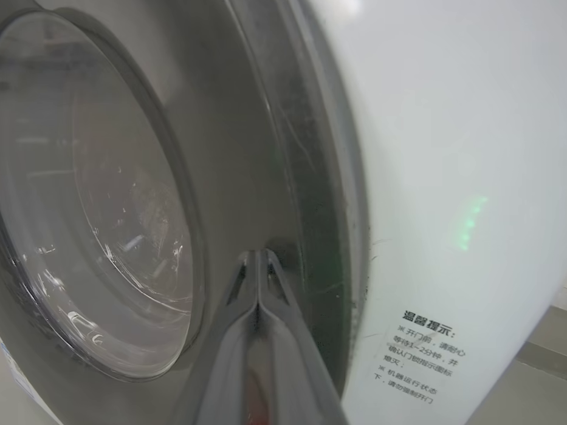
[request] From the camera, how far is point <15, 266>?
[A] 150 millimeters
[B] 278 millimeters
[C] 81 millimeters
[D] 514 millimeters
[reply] B
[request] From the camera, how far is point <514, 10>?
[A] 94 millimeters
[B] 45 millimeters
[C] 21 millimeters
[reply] A
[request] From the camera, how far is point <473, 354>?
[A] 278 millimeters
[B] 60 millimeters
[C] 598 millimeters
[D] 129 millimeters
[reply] D
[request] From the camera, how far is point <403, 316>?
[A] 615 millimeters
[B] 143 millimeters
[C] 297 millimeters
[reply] B
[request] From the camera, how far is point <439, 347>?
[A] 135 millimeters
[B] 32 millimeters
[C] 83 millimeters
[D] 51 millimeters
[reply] A
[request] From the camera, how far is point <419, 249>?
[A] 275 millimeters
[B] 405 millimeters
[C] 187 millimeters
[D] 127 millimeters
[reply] D
